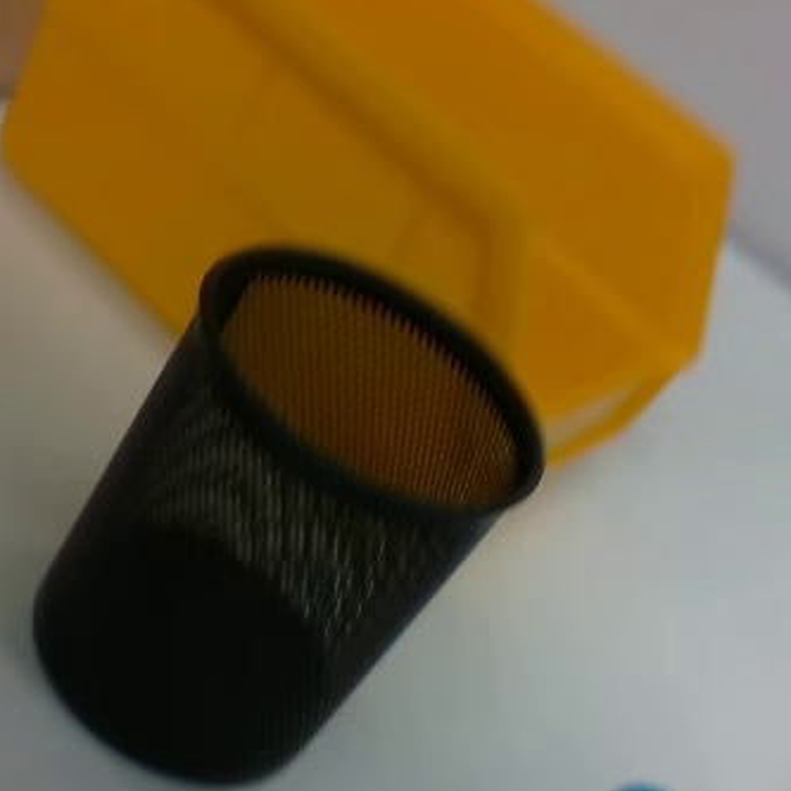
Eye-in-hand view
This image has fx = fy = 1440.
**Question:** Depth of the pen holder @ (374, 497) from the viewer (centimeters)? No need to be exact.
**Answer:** It's roughly 28 cm from the lens.

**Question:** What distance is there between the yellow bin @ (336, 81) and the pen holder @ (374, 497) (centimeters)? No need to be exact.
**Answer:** About 16 cm, straight-line.

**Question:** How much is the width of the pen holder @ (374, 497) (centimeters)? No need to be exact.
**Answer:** 8 cm, roughly.

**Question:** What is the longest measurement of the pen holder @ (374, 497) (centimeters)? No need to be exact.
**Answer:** I'd put the pen holder @ (374, 497) at 13 cm.

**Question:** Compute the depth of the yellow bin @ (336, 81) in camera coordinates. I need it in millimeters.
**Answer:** Estimated at 399 mm.

